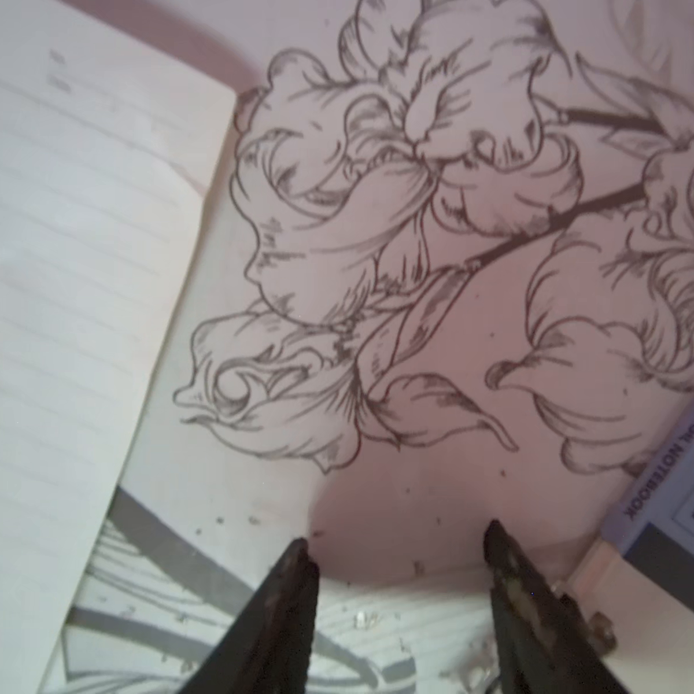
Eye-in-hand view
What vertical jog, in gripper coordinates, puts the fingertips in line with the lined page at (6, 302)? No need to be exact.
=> Up by 5 cm
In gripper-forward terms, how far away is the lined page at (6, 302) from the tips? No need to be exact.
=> 3 cm
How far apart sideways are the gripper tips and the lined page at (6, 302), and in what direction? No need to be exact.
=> Left by 10 cm
